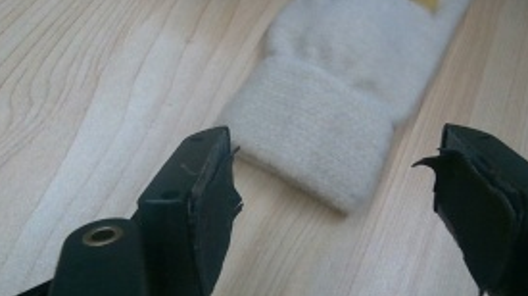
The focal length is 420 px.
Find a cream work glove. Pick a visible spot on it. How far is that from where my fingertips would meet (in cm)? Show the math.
Where the fingertips would meet: pixel (327, 147), depth: about 10.8 cm
Cream work glove: pixel (333, 89), depth: about 19.6 cm
Forward = object depth - fingertip depth = 19.6 - 10.8 = 8.8 cm
Right of the fingertips: about 0.6 cm
Down from the fingertips: about -3.1 cm
Distance = sqrt(forward^2 + right^2 + down^2) = sqrt(8.8^2 + 0.6^2 + (-3.1)^2) = 9.3 cm
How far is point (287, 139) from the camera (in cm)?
18.2
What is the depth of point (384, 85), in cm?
21.5
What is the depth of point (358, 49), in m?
0.212
